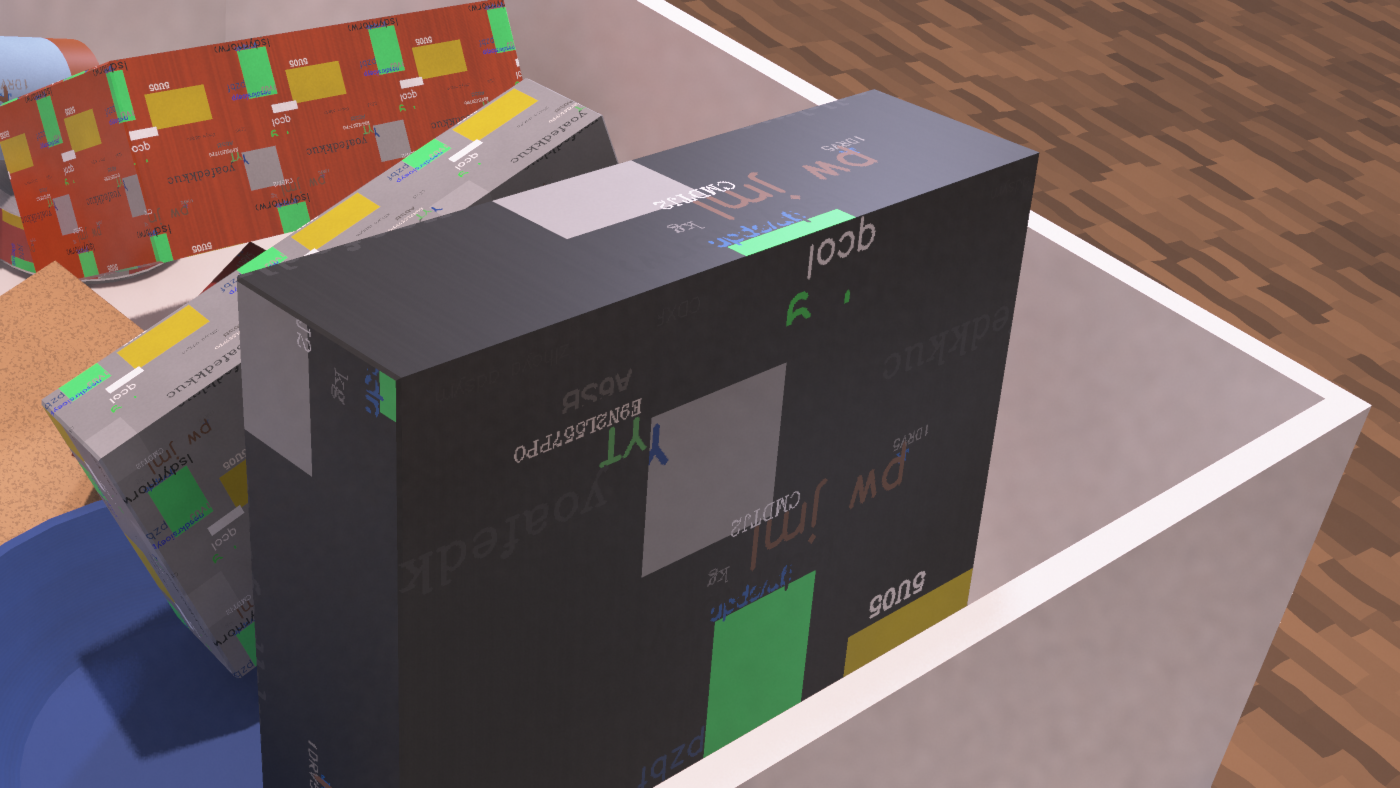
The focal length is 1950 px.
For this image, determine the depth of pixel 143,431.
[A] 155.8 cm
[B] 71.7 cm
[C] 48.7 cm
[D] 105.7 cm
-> C
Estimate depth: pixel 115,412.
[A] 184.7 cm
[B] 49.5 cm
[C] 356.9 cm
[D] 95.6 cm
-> B
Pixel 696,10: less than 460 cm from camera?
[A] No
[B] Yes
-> B
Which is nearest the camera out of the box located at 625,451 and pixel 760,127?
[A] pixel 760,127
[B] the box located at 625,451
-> B
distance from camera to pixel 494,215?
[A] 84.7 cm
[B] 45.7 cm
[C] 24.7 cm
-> B
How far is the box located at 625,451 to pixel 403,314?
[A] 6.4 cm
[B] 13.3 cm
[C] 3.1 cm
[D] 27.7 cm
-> A
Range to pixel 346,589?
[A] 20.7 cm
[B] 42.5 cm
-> B
